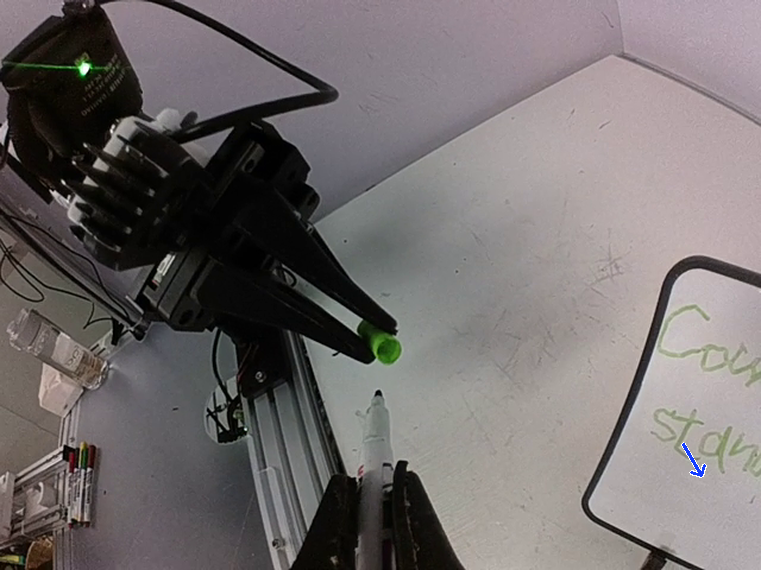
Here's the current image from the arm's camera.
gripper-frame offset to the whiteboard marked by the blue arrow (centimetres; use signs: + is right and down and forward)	[19, 9, 4]
